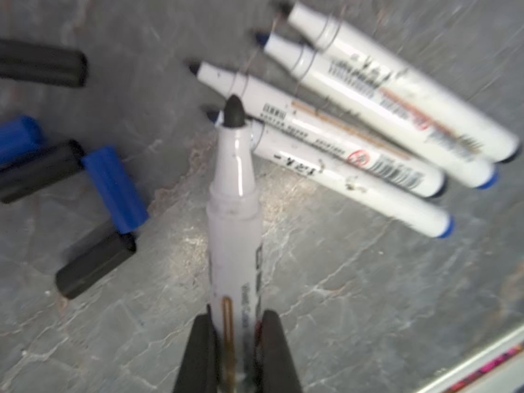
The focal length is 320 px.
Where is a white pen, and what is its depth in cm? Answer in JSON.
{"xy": [337, 39], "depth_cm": 12.6}
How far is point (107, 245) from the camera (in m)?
0.137
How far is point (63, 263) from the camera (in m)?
0.147
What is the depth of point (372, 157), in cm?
13.7
